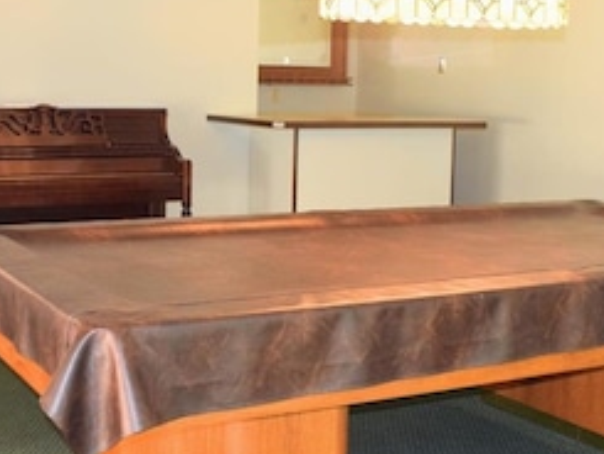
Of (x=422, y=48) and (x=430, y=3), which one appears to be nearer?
(x=430, y=3)

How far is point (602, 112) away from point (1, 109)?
340 centimetres

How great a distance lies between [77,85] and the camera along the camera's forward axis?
22.2ft

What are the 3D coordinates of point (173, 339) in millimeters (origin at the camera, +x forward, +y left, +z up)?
(2541, 278, -244)

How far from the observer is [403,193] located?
23.1ft

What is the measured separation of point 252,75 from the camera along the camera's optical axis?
725 cm

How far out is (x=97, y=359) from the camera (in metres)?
2.49

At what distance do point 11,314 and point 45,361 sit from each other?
315 mm

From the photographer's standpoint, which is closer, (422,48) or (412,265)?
(412,265)

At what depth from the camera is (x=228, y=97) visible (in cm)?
719

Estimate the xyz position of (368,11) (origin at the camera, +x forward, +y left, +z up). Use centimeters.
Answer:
(326, -19, 60)

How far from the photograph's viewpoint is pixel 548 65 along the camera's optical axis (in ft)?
23.5

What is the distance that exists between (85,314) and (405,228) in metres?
1.95

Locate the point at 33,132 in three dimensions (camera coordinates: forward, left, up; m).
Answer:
(6.26, 1.44, 0.51)

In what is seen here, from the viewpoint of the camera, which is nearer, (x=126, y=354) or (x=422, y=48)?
(x=126, y=354)

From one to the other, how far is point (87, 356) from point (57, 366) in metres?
0.16

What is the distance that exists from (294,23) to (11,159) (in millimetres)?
3085

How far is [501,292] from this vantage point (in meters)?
2.99

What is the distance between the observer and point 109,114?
6496mm

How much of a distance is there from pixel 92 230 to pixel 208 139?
3333 millimetres

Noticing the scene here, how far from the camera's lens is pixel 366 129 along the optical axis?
6.84 meters

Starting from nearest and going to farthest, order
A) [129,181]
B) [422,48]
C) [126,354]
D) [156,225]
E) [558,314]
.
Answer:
[126,354]
[558,314]
[156,225]
[129,181]
[422,48]

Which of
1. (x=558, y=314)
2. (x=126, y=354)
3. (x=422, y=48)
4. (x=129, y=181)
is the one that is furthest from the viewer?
(x=422, y=48)
